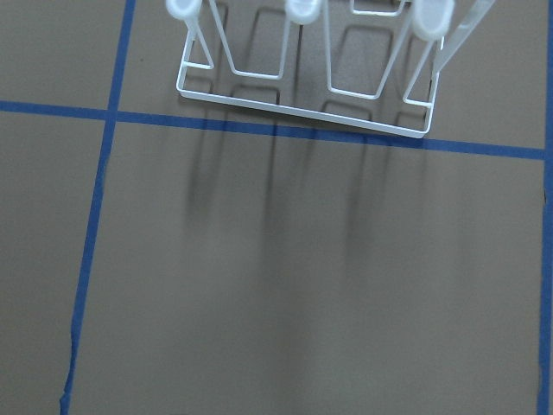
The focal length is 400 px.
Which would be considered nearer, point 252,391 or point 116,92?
point 252,391

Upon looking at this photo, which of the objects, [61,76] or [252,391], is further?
[61,76]

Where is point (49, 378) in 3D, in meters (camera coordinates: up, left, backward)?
(-0.150, 0.199, -0.347)

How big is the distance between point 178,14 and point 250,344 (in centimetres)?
25.9

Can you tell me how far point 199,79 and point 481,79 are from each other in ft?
0.851

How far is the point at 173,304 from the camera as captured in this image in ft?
1.151

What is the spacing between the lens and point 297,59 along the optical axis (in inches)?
14.63

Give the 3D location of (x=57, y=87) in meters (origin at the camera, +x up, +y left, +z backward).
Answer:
(0.113, 0.209, -0.379)

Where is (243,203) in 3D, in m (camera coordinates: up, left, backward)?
(0.002, 0.031, -0.359)

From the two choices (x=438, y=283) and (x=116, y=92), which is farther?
(x=116, y=92)

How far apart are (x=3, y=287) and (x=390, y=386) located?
0.351 meters

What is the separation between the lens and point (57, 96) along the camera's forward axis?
0.378 meters

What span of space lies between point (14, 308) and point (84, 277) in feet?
0.224

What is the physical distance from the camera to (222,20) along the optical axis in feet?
1.245

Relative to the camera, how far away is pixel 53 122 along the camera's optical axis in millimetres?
375

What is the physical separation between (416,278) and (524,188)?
125mm

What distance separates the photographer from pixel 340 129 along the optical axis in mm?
363

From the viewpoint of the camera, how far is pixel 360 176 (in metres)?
0.358

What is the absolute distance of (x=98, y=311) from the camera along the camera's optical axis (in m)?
0.353

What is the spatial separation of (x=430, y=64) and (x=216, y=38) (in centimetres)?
20.1

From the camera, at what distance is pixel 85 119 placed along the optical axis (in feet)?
1.229
